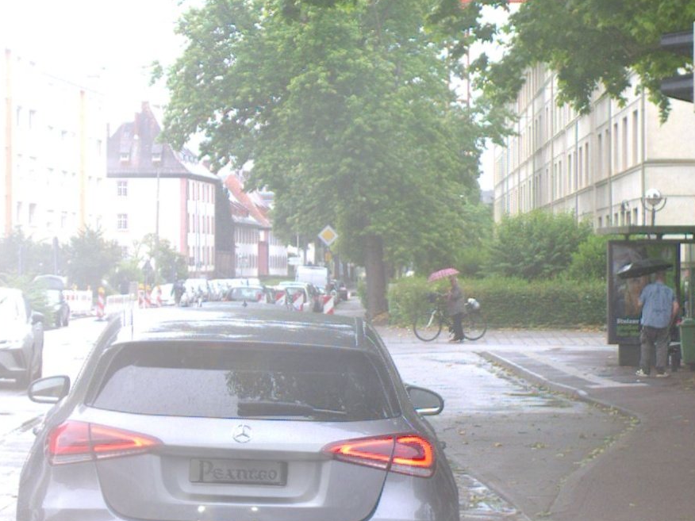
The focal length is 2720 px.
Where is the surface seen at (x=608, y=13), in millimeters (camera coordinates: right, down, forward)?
(4006, -3788, 42053)

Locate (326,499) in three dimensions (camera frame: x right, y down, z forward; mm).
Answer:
(-79, 890, 10181)

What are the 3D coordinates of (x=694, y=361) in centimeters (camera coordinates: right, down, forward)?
(589, 170, 4627)

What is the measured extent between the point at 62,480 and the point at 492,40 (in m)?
36.4

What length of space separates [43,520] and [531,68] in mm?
39646

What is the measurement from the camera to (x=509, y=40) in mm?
46089

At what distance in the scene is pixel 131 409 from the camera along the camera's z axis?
33.3 ft

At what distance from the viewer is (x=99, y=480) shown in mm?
10196

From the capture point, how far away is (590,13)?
4276 centimetres

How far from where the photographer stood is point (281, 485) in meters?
10.2

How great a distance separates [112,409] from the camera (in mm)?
10154

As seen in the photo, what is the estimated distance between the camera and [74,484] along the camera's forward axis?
33.4 feet

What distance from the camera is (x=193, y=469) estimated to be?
10.1m

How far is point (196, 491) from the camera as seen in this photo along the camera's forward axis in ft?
33.3
